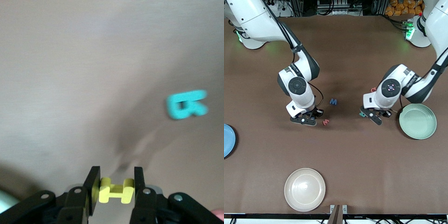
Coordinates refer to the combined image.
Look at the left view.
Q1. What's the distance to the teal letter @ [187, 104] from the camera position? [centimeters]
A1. 16.9 cm.

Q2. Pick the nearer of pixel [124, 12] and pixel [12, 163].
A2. Pixel [124, 12].

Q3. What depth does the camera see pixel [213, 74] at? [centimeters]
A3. 16.9 cm.

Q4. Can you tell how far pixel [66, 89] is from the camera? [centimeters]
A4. 17.9 cm.

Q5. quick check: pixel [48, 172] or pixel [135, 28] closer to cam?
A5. Pixel [135, 28].

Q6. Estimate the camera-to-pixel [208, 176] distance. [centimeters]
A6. 19.4 cm.

